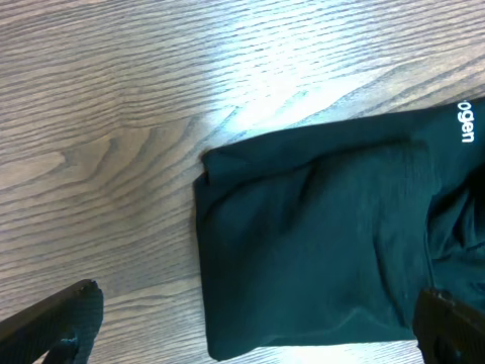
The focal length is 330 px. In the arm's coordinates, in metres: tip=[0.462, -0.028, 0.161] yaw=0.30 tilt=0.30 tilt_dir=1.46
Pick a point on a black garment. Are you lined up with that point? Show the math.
Black garment: at (363, 210)
Where the gripper would land: (235, 199)
Gap right in the picture ≈ 0.087 m
Gap up in the picture ≈ -0.008 m
Picture right, in the arm's axes = (cos(yaw), sin(yaw)) = (cos(0.30), sin(0.30)) = (0.955, 0.296)
Picture up, in the arm's axes = (-sin(yaw), cos(yaw)) = (-0.296, 0.955)
Move = gap right · picture right + gap up · picture up = 0.087 · (0.955, 0.296) + (-0.008) · (-0.296, 0.955) = (0.085, 0.018) m
Goal = tip + move = (0.462, -0.028) + (0.085, 0.018) = (0.547, -0.010) m
Length of the move = √(0.085² + 0.018²) = 0.087 m
Lined up (within 0.02 m)? 0.087 ≥ 0.02, so no
